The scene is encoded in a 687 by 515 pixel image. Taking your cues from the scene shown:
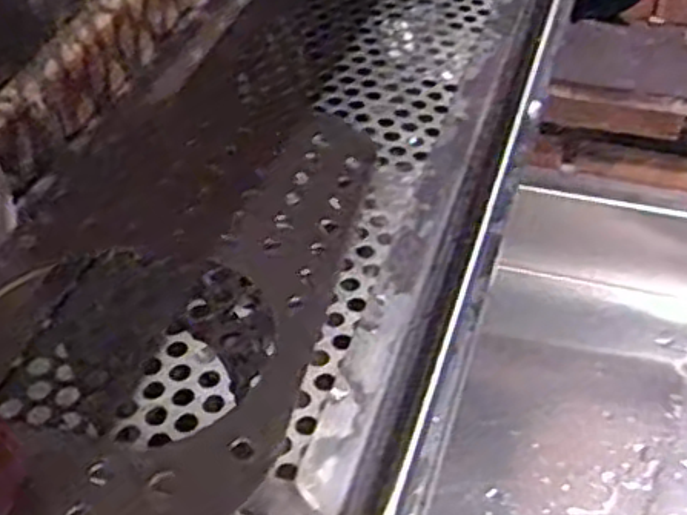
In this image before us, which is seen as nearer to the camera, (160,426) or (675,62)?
(160,426)

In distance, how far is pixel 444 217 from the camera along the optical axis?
0.488 meters

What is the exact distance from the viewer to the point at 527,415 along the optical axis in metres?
0.891

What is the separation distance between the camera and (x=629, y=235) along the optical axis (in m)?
1.003

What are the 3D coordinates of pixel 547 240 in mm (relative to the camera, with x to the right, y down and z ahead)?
(232, -19, 1059)

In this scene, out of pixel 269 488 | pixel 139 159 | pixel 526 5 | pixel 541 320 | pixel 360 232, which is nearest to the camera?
pixel 269 488

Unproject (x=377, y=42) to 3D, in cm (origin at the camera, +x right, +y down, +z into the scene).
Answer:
(2.3, -14.0, 61.8)

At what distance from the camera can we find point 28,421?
0.411 metres

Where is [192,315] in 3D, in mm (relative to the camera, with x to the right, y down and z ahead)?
(-70, 27, 446)

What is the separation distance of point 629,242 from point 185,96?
1.955 feet

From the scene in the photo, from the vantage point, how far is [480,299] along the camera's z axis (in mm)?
444

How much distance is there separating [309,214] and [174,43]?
221 millimetres

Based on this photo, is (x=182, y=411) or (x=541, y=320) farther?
(x=541, y=320)

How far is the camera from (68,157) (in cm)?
52.9

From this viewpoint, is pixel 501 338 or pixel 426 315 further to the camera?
pixel 501 338

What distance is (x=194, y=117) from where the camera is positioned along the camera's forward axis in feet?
1.930

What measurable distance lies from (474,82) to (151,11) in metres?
0.204

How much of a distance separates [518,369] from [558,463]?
0.127 m

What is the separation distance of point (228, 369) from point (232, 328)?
23mm

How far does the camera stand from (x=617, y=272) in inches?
42.25

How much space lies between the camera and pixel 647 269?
1054 mm

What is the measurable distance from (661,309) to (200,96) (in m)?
0.584

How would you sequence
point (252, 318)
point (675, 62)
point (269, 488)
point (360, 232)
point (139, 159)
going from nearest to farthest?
point (269, 488), point (252, 318), point (360, 232), point (139, 159), point (675, 62)
